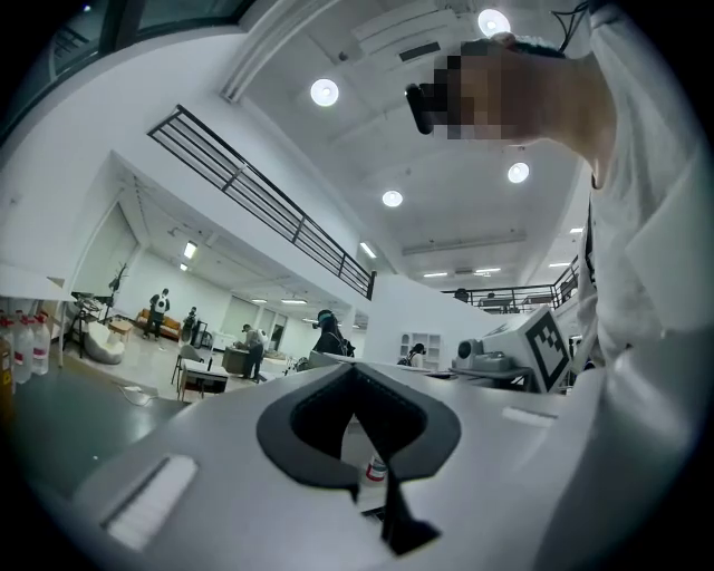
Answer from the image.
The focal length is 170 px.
Input: camera to the surface at (370, 177) distance pls
Round it.
Output: Around 4.6 m.
Input: camera to the surface at (296, 277) distance pls
Round it.
Output: Around 3.2 m.
Input: camera to the surface at (290, 218) distance pls
Round it.
Output: Around 3.2 m.
